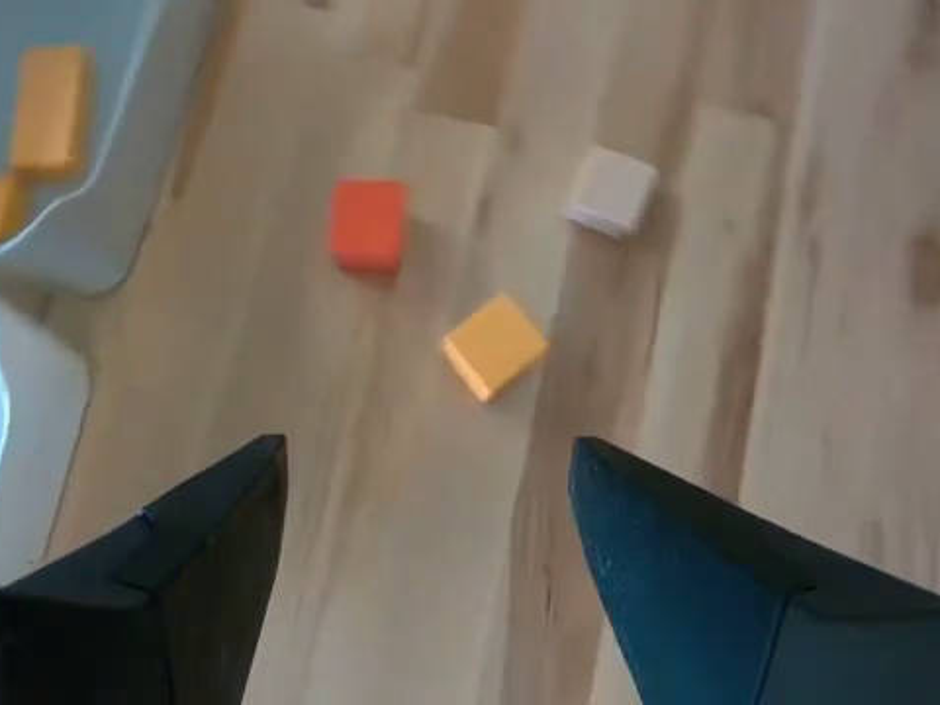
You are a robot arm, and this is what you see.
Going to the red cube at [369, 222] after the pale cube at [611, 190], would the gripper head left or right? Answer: left
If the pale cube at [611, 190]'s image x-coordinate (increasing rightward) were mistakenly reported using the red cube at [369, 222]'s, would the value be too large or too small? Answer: too small
